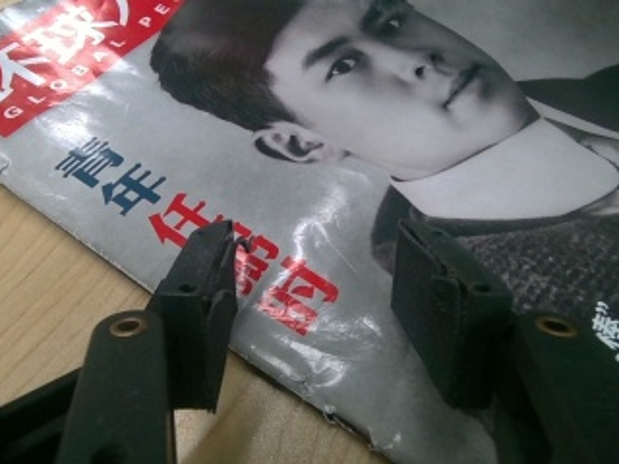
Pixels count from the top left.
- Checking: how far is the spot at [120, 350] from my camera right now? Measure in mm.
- 58 mm
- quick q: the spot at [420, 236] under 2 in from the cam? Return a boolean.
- false
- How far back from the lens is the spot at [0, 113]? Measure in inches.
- 5.3 in
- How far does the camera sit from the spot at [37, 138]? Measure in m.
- 0.130 m
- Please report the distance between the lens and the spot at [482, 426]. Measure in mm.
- 84 mm
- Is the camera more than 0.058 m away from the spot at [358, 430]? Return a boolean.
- true
